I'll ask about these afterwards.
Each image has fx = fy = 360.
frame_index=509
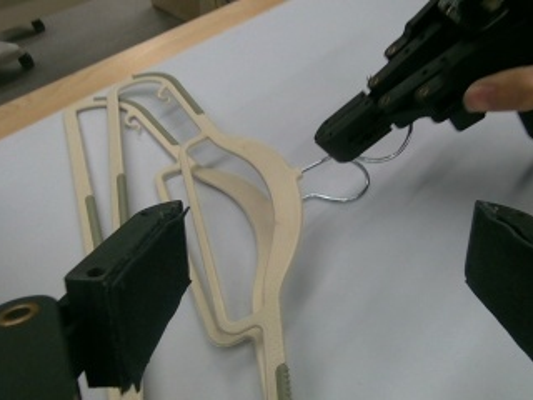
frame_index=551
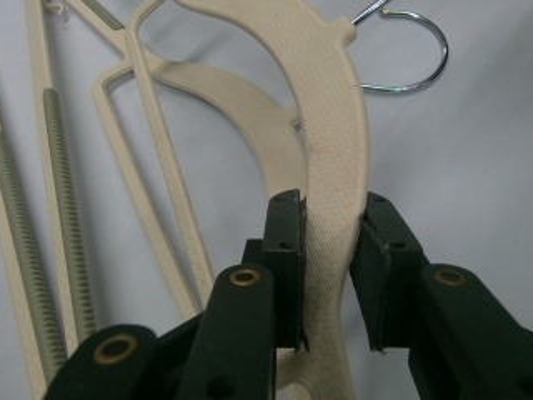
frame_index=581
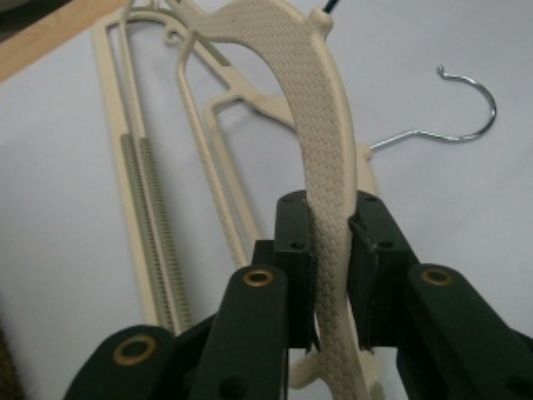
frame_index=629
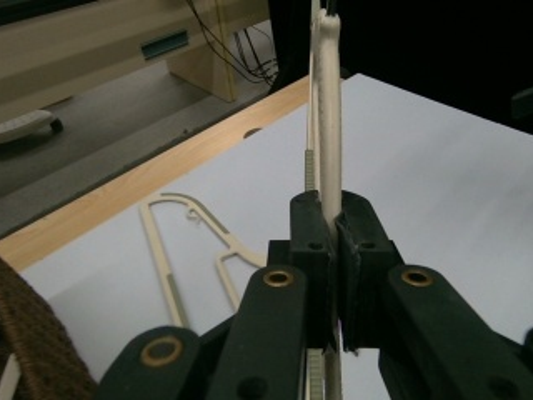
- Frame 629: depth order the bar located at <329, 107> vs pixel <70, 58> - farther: pixel <70, 58>
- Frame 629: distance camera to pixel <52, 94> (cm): 133.0
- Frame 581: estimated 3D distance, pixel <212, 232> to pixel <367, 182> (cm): 8.4
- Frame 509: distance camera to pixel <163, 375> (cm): 20.2
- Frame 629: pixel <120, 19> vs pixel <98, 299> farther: pixel <120, 19>
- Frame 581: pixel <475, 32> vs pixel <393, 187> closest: pixel <393, 187>
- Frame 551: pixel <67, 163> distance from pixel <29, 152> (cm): 2.6
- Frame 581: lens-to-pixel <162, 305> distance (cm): 17.4
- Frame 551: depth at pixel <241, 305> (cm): 6.1
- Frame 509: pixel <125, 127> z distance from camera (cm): 34.3
